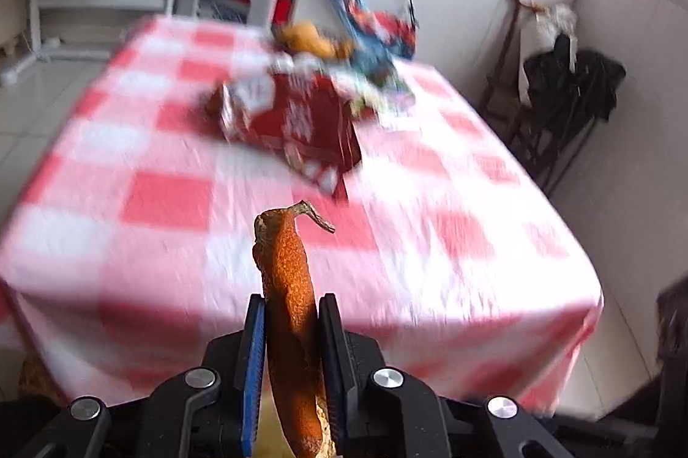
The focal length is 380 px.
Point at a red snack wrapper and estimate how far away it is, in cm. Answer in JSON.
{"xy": [292, 115], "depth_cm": 30.6}
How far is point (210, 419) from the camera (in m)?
0.070
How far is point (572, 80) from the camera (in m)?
0.927
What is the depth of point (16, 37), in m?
1.165
